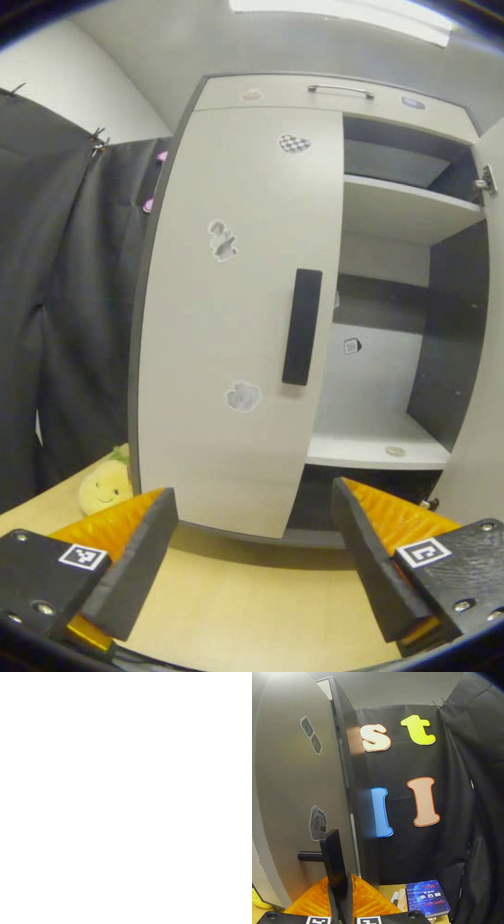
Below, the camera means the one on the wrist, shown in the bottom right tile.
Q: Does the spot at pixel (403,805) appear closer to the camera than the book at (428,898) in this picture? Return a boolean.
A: False
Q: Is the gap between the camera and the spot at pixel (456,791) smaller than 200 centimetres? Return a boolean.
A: True
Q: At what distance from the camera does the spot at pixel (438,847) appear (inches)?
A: About 34.0 inches.
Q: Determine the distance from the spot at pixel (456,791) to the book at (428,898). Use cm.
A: About 68.4 centimetres.
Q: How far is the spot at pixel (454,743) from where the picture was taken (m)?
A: About 0.817 metres.
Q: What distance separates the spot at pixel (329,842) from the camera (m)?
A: About 0.098 metres.
